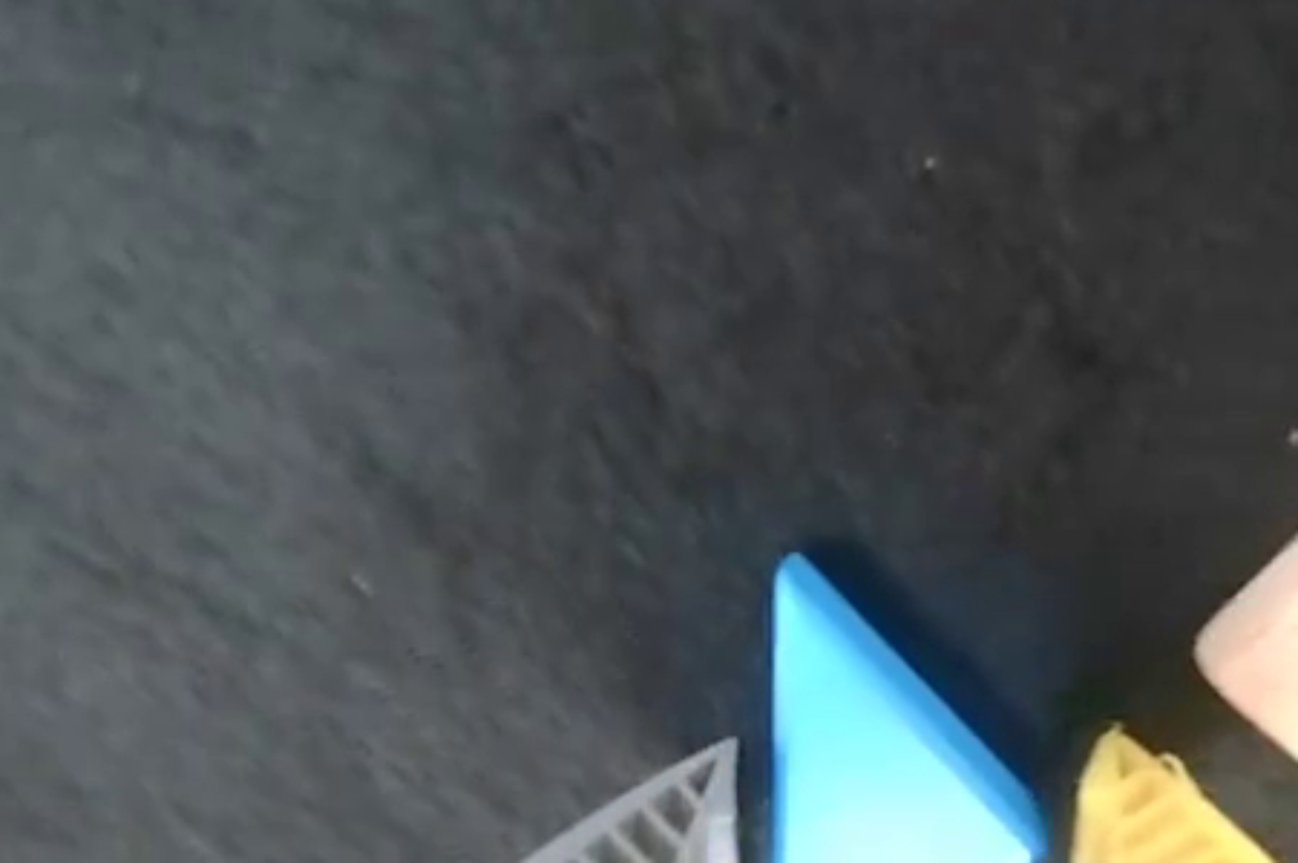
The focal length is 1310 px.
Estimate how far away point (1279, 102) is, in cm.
8.9
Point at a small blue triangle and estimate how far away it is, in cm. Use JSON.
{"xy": [890, 804], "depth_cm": 10.4}
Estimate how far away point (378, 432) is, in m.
0.11
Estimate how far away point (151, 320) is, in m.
0.11
